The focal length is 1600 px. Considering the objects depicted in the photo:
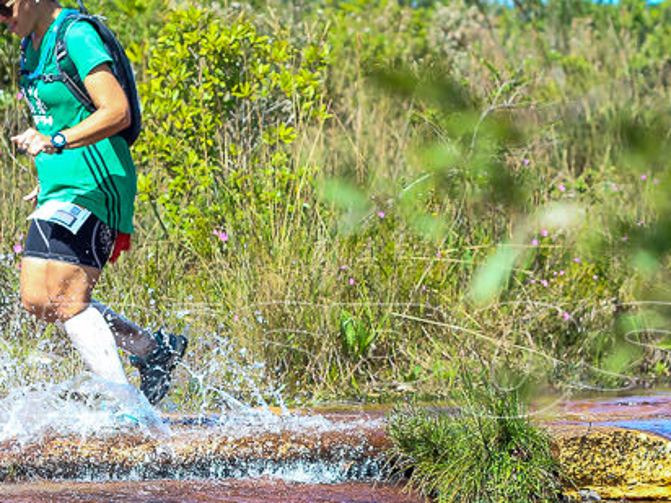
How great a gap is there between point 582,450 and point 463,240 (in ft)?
9.38

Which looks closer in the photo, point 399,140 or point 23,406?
point 23,406

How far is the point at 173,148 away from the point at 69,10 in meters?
3.21

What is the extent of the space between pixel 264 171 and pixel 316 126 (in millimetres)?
966

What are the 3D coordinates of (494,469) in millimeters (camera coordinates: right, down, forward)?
(633, 871, 6323)

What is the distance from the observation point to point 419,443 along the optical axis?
6.58m

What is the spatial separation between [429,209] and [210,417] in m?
1.47

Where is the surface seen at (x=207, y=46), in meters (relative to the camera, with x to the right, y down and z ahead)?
(-0.77, -1.25, 9.83)

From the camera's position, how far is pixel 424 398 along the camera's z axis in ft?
24.4

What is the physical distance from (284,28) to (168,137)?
7.26ft

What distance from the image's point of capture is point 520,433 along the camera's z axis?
21.1 feet

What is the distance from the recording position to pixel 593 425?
711cm

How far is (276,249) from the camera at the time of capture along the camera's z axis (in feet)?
29.1

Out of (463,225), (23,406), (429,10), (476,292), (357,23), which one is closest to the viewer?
(476,292)

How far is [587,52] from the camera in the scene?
15.5 metres

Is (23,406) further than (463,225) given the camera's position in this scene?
No

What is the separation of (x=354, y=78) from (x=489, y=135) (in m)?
10.0

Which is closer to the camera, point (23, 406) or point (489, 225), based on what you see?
point (23, 406)

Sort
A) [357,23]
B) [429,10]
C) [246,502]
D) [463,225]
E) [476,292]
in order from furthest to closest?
1. [429,10]
2. [357,23]
3. [463,225]
4. [246,502]
5. [476,292]

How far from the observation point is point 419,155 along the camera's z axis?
1.96m

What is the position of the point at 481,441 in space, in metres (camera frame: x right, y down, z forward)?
(0.59, 0.77, 6.39)

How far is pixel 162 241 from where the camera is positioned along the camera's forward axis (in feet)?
31.5

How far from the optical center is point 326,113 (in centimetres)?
990
